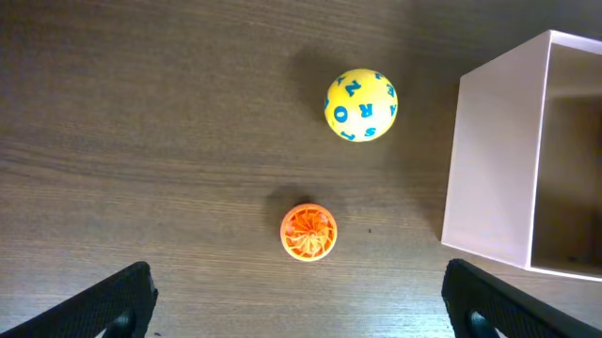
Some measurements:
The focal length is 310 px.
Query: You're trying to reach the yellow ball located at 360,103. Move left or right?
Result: Right.
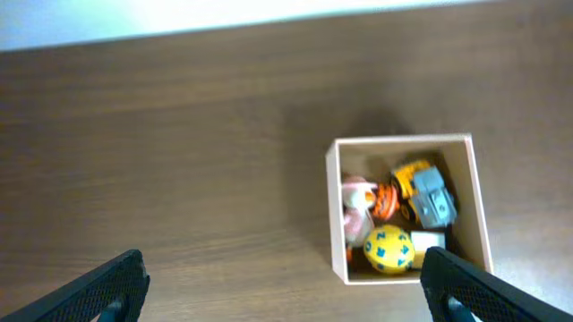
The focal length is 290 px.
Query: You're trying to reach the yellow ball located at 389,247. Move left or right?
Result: Right.
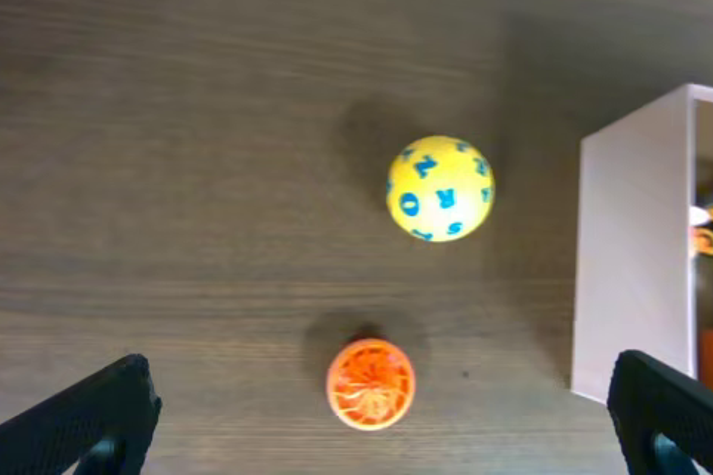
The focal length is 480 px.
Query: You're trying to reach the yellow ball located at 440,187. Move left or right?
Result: Right.
